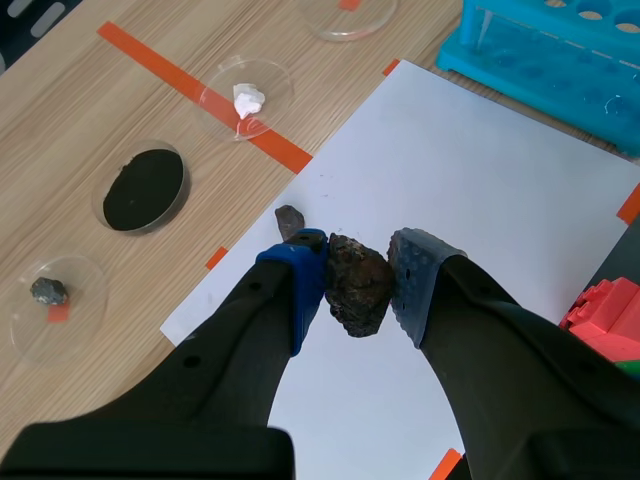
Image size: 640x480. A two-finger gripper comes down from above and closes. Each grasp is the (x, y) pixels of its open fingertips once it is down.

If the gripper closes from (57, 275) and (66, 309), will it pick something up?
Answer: Yes

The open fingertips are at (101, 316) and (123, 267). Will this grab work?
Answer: No

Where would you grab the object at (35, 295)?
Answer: [[46, 318], [69, 270]]

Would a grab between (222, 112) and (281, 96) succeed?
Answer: Yes

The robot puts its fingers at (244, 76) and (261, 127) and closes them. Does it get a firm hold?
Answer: Yes

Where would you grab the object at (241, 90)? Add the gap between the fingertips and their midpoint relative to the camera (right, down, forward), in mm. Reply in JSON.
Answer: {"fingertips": [[227, 110], [276, 94]], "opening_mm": 46, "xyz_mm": [-64, -129, 348]}

